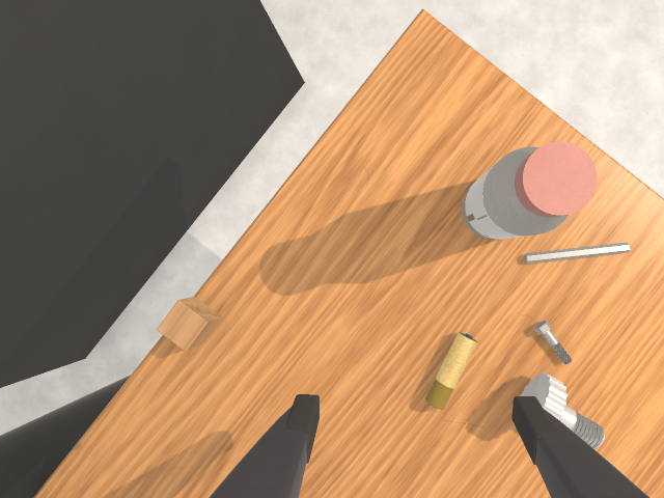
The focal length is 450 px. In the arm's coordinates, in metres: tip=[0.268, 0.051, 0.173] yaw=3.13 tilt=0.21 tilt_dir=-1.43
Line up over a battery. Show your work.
Battery: at (450, 370)
Spot straight below the gripper: (407, 336)
Offset right in the picture ≈ 0.028 m
Offset up in the picture ≈ -0.020 m
Picture right, in the arm's axes = (cos(yaw), sin(yaw)) = (cos(3.13), sin(3.13)) = (-1.000, 0.012)
Picture up, in the arm's axes = (-sin(yaw), cos(yaw)) = (-0.012, -1.000)
Move = offset right * picture right + offset up * picture up = 0.028 * (-1.000, 0.012) + (-0.020) * (-0.012, -1.000) = (-0.028, 0.020) m
Goal = tip + move = (0.268, 0.051) + (-0.028, 0.020) = (0.240, 0.071) m
Length of the move = sqrt((-0.028)^2 + 0.020^2) = 0.034 m
Lined up before the move (within 0.02 m)? 0.034 >= 0.02, so no
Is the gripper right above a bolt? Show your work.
Bolt: at (555, 405)
Spot straight below the gripper: (407, 336)
Offset right in the picture ≈ 0.088 m
Offset up in the picture ≈ -0.033 m
Picture right, in the arm's axes = (cos(yaw), sin(yaw)) = (cos(3.13), sin(3.13)) = (-1.000, 0.012)
Picture up, in the arm's axes = (-sin(yaw), cos(yaw)) = (-0.012, -1.000)
Move = offset right * picture right + offset up * picture up = 0.088 * (-1.000, 0.012) + (-0.033) * (-0.012, -1.000) = (-0.088, 0.034) m
Goal = tip + move = (0.268, 0.051) + (-0.088, 0.034) = (0.180, 0.085) m
Length of the move = sqrt((-0.088)^2 + 0.034^2) = 0.094 m
Lined up (within 0.02 m)? 0.094 >= 0.02, so no
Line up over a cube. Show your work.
Cube: at (189, 323)
Spot straight below the gripper: (407, 336)
Offset right in the picture ≈ -0.139 m
Offset up in the picture ≈ 0.010 m
Picture right, in the arm's axes = (cos(yaw), sin(yaw)) = (cos(3.13), sin(3.13)) = (-1.000, 0.012)
Picture up, in the arm's axes = (-sin(yaw), cos(yaw)) = (-0.012, -1.000)
Move = offset right * picture right + offset up * picture up = -0.139 * (-1.000, 0.012) + 0.010 * (-0.012, -1.000) = (0.139, -0.012) m
Goal = tip + move = (0.268, 0.051) + (0.139, -0.012) = (0.407, 0.039) m
Length of the move = sqrt(0.139^2 + (-0.012)^2) = 0.140 m
Lined up before the move (within 0.02 m)? 0.140 >= 0.02, so no
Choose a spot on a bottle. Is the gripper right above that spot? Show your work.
Bottle: at (530, 191)
Spot straight below the gripper: (407, 336)
Offset right in the picture ≈ 0.045 m
Offset up in the picture ≈ 0.083 m
Picture right, in the arm's axes = (cos(yaw), sin(yaw)) = (cos(3.13), sin(3.13)) = (-1.000, 0.012)
Picture up, in the arm's axes = (-sin(yaw), cos(yaw)) = (-0.012, -1.000)
Move = offset right * picture right + offset up * picture up = 0.045 * (-1.000, 0.012) + 0.083 * (-0.012, -1.000) = (-0.046, -0.082) m
Goal = tip + move = (0.268, 0.051) + (-0.046, -0.082) = (0.222, -0.031) m
Length of the move = sqrt((-0.046)^2 + (-0.082)^2) = 0.094 m
Lined up (within 0.02 m)? 0.094 >= 0.02, so no
